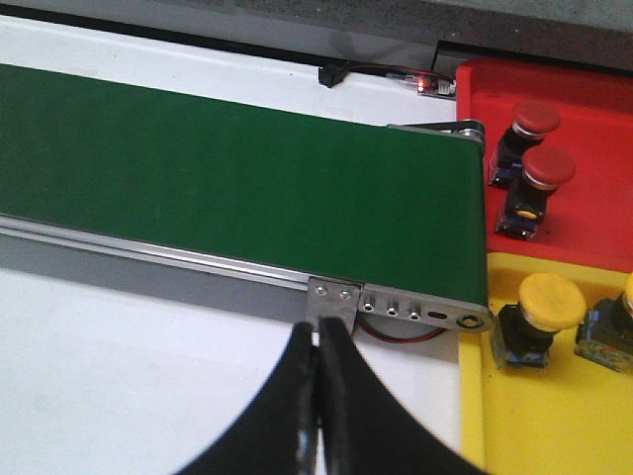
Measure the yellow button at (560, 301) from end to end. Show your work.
True size: about 3.7 cm
Endpoints: (520, 301), (585, 301)
Size in pixels = 585 - 520 = 65 px
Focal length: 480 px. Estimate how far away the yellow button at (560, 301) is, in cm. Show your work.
Distance from the camera = focal length * true size / size in pixels = 480 * 3.7 / 65 = 27.3 cm
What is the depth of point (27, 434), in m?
0.301
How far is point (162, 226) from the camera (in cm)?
32.0
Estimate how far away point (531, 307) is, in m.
0.285
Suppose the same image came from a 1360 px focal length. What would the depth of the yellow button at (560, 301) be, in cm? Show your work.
Distance from the camera = focal length * true size / size in pixels = 1360 * 3.7 / 65 = 77.4 cm
